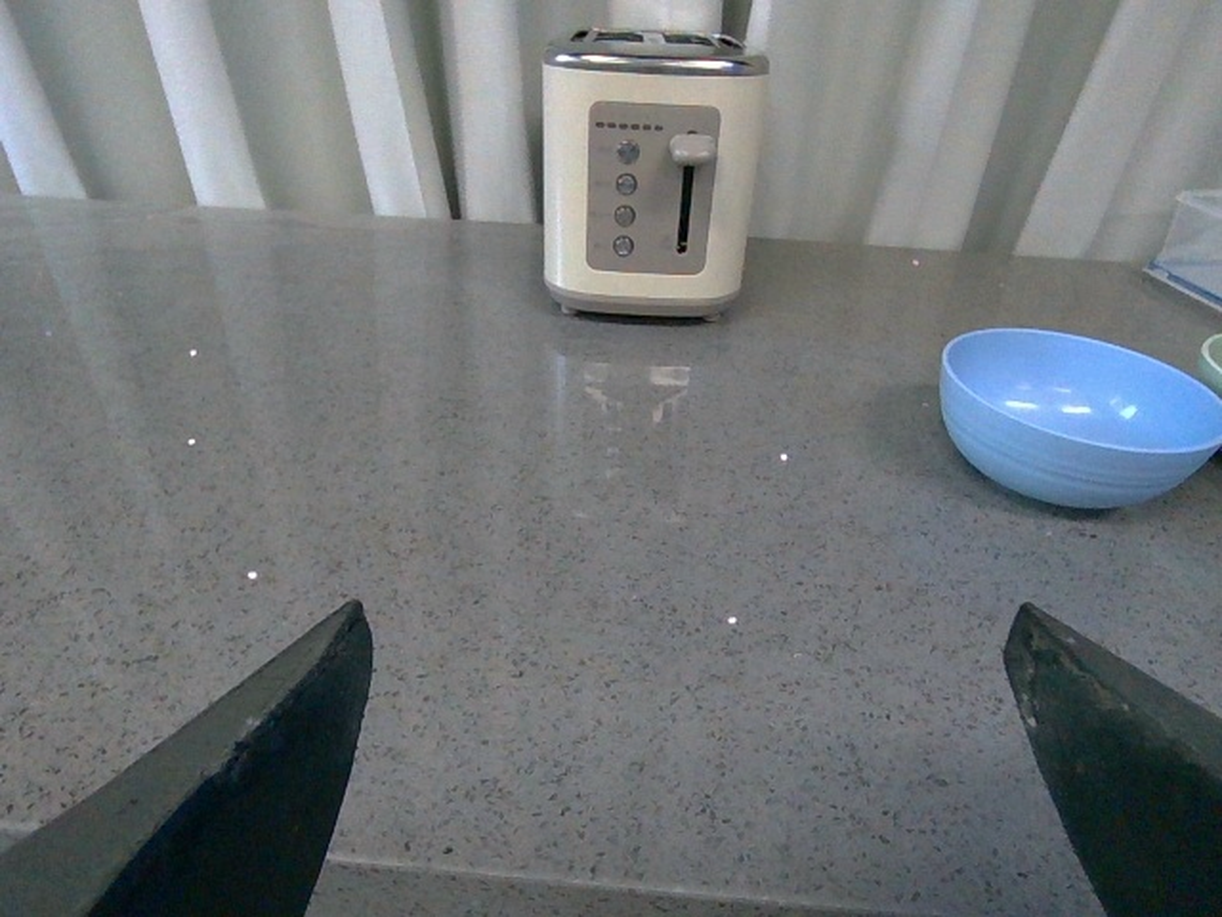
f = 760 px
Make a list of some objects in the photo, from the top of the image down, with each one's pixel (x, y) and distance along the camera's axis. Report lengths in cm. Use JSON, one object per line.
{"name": "cream toaster", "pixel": [652, 140], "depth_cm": 49.1}
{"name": "clear plastic container", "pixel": [1190, 258], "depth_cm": 69.4}
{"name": "green bowl", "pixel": [1211, 352], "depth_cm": 39.8}
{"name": "blue bowl", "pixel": [1070, 421], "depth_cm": 42.8}

